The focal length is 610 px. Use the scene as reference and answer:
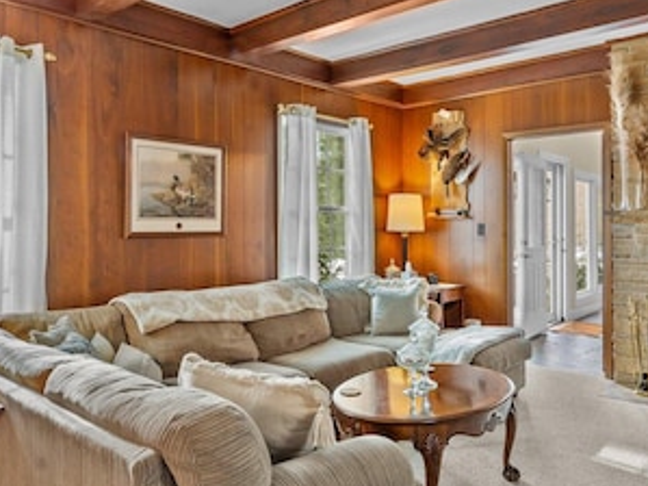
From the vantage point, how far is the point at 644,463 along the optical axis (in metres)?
3.21

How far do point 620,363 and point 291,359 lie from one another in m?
2.72

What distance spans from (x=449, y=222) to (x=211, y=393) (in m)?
4.66

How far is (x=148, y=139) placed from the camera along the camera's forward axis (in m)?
3.98

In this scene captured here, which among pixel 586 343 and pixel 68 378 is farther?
pixel 586 343

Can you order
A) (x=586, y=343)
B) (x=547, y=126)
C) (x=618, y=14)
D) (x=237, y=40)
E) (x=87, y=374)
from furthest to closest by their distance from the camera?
(x=586, y=343)
(x=547, y=126)
(x=237, y=40)
(x=618, y=14)
(x=87, y=374)

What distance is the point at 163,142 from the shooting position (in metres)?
4.06

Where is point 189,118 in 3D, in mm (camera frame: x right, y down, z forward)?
(-933, -873, 4248)

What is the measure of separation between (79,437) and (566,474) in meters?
2.51

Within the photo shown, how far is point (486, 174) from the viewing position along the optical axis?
567cm

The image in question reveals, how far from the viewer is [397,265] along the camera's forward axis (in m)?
6.14

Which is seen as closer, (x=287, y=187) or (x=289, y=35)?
(x=289, y=35)

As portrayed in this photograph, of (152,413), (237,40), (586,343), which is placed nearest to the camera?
(152,413)

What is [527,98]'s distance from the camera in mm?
5383

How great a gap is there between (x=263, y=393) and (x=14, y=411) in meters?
0.76

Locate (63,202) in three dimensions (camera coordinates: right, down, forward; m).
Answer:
(-1.52, -0.24, 3.60)

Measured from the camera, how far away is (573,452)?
3.35 m

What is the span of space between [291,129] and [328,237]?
3.66 ft

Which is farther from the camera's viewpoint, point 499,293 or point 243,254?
point 499,293

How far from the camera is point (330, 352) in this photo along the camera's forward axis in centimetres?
391

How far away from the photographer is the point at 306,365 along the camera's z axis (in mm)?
3606

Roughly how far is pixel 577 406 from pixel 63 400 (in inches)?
141

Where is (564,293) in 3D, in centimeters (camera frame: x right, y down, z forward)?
(309, 65, 775)
